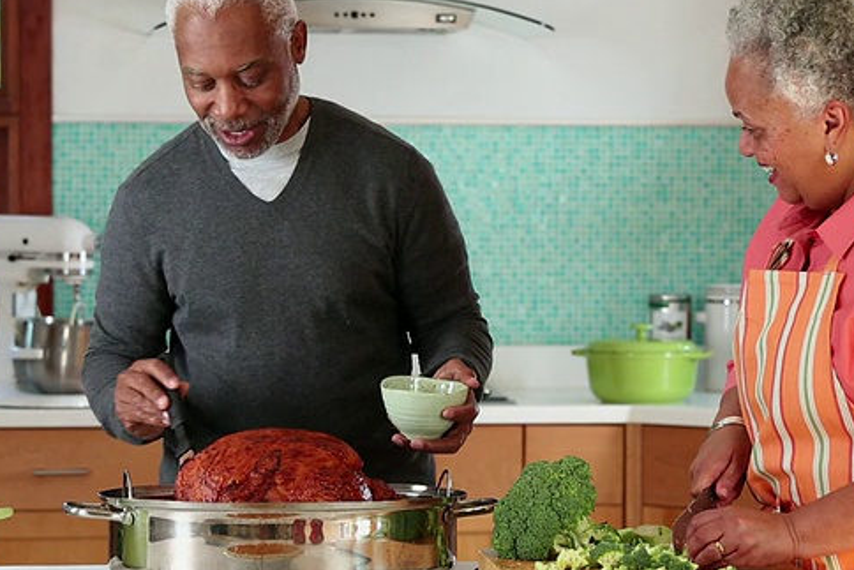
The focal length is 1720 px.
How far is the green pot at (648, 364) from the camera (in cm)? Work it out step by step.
Edges: (573, 354), (709, 354)
Physical span ≈ 32.8 cm
Apparent span = 709 − 573 = 136 px
Distance = focal length × physical span / apparent span = 1720 × 32.8 / 136 = 414.8 cm
